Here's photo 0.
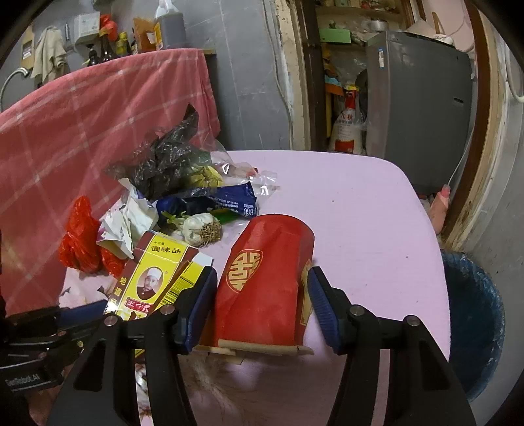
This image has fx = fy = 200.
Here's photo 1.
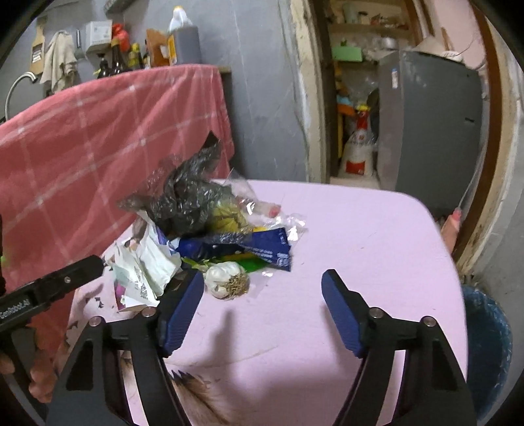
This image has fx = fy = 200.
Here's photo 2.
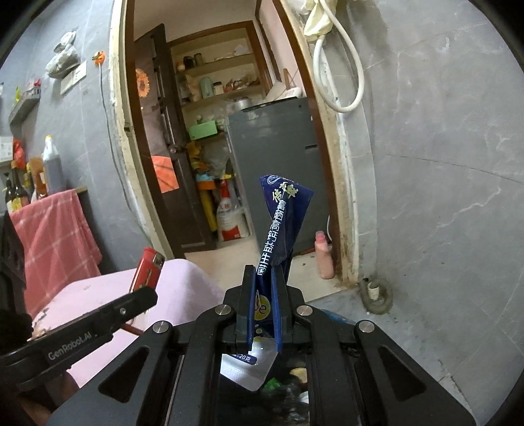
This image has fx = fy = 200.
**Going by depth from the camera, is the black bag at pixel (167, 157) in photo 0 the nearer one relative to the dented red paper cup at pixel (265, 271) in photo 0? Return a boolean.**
false

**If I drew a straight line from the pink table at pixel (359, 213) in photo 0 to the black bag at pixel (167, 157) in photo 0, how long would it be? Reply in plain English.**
Around 19.8 centimetres, point to point.

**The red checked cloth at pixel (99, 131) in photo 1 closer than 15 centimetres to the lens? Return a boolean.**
false

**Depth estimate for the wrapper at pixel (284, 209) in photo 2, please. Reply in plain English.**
I'd say 12.6 centimetres.

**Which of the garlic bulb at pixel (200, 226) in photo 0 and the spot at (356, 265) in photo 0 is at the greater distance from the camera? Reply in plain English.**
The garlic bulb at pixel (200, 226) in photo 0 is further away.

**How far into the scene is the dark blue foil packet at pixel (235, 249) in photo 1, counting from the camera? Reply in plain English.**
Its depth is about 18.1 centimetres.

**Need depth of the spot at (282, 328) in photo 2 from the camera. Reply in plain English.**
The depth is 6.8 centimetres.

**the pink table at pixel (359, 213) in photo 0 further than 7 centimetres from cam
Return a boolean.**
true

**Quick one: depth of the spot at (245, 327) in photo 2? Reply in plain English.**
That's 6.9 centimetres.

